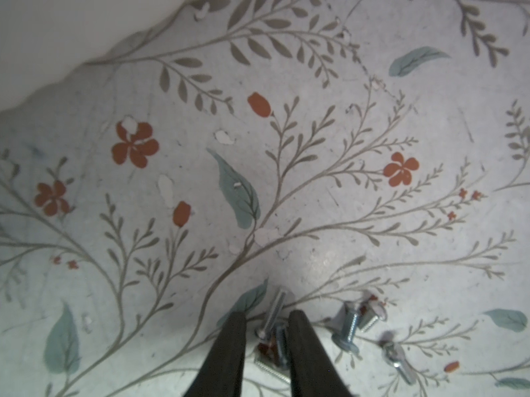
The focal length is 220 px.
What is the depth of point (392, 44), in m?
0.082
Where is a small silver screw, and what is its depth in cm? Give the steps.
Pixel: (263, 331)
Edge pixels: (260, 339), (281, 286)
Span in the image = √((281 - 260)² + (339 - 286)²) = 57 px
Real span ≈ 2.3 cm
Distance from the camera = focal length · real span / span in the image = 220 · 2.3 / 57 = 8.9 cm
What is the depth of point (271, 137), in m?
0.083
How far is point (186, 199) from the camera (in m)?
0.085
